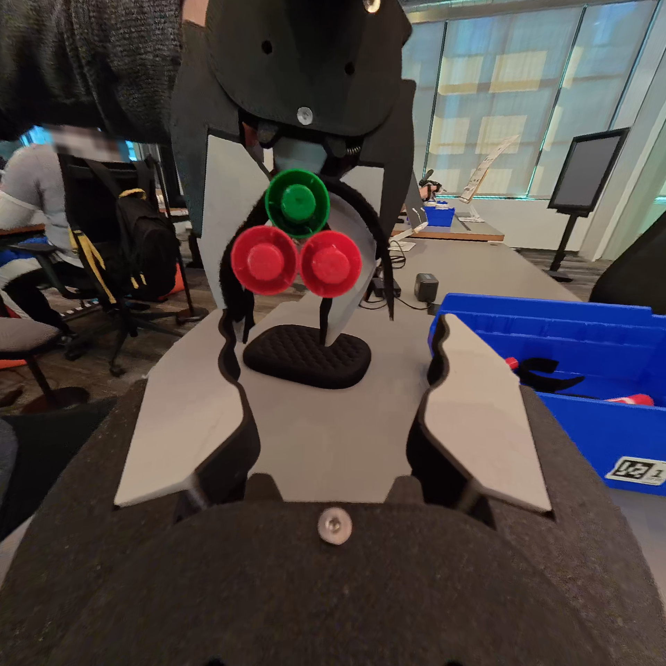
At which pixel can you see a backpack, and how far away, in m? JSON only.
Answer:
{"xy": [144, 245], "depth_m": 1.291}

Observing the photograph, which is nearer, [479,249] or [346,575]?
[346,575]

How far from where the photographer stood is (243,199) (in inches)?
4.73

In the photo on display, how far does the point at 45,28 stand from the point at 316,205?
9.61 inches

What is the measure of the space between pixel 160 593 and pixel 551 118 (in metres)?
5.582

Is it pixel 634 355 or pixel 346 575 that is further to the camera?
pixel 634 355

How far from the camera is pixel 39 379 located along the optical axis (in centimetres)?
124.7

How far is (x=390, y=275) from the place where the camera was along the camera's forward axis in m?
0.156

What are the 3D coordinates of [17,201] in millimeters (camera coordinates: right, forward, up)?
(-1305, 1156, 546)

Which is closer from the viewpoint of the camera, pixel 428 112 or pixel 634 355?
pixel 634 355

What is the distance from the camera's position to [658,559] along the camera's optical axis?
20.2 centimetres

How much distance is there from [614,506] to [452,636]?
0.045m

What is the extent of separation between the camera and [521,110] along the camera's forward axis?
3.793 meters

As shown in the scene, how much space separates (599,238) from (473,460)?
5545 mm

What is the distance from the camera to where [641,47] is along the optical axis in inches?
127.88

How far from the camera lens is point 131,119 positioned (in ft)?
0.661

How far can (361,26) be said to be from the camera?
102 mm

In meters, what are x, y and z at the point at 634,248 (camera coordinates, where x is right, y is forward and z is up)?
(1.119, 1.035, 0.313)
